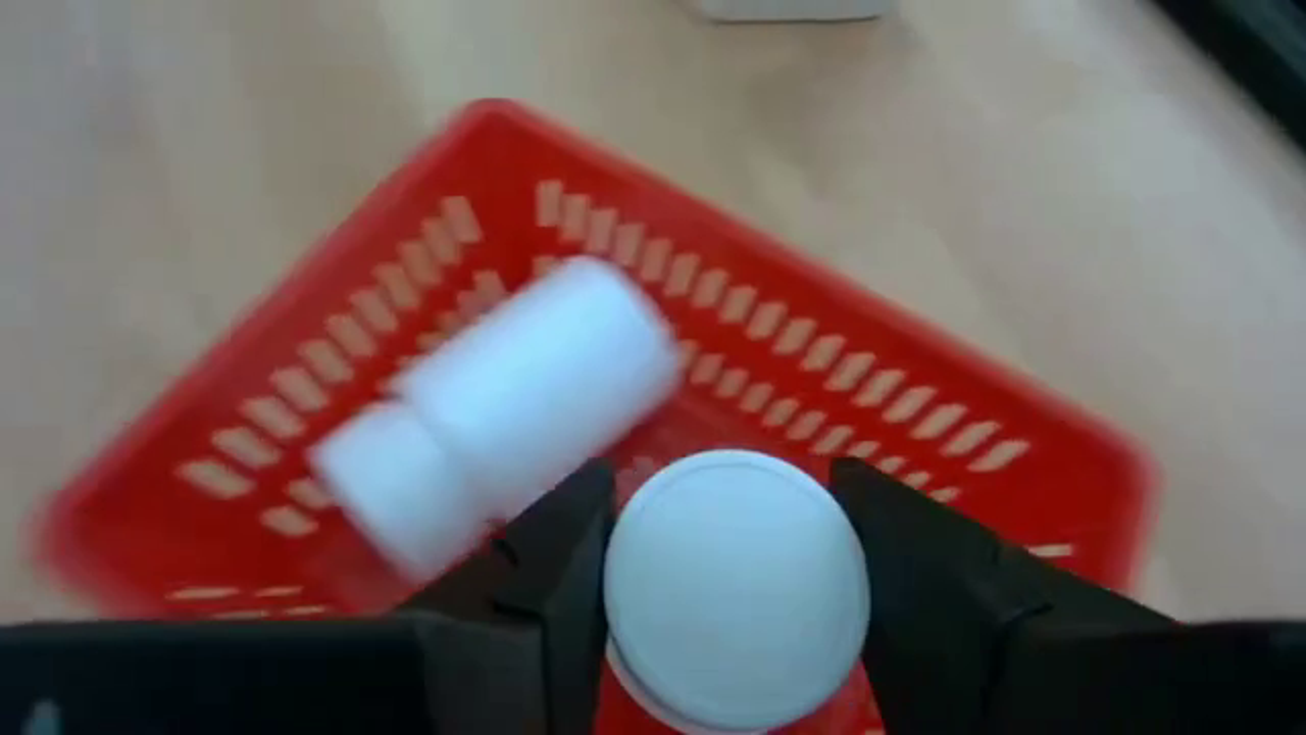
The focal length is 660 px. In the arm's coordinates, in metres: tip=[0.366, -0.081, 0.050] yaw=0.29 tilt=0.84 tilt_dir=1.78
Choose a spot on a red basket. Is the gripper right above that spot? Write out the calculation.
Red basket: at (196, 529)
Going straight down, the gripper lands at: (719, 482)
Error right in the image ≈ -0.090 m
Error up in the image ≈ -0.007 m
Image right, in the arm's axes = (cos(yaw), sin(yaw)) = (cos(0.29), sin(0.29)) = (0.958, 0.286)
Image up, in the arm's axes = (-sin(yaw), cos(yaw)) = (-0.286, 0.958)
Move = error right × image right + error up × image up = -0.090 × (0.958, 0.286) + (-0.007) × (-0.286, 0.958) = (-0.084, -0.032) m
Target = tip + move = (0.366, -0.081) + (-0.084, -0.032) = (0.282, -0.113) m
Distance to move = √((-0.084)² + (-0.032)²) = 0.090 m
Lined up (within 0.02 m)? 0.090 ≥ 0.02, so no
